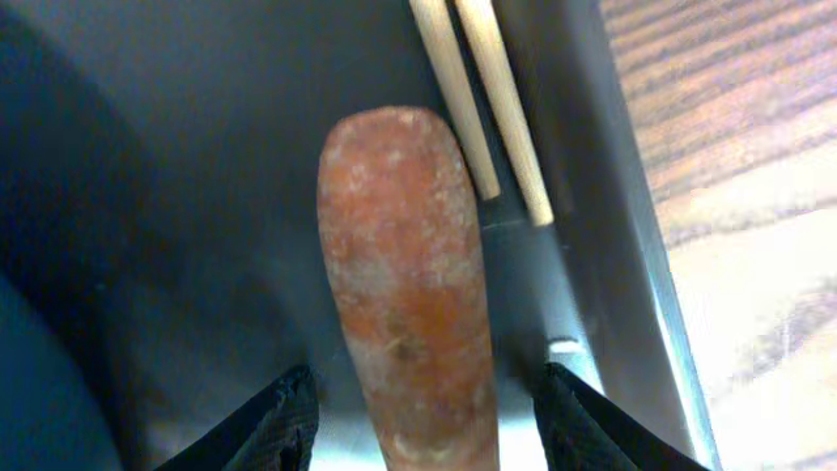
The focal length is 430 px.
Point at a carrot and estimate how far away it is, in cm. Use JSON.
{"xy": [407, 288], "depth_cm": 6.4}
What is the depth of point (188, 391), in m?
0.096
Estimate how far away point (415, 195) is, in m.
0.062
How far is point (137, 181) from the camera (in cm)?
8.7
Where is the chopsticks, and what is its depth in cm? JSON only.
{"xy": [502, 104], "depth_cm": 8.2}
